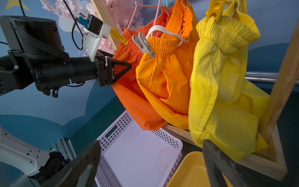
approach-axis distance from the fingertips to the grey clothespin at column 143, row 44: 0.17 m
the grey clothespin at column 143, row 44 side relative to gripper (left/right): Left
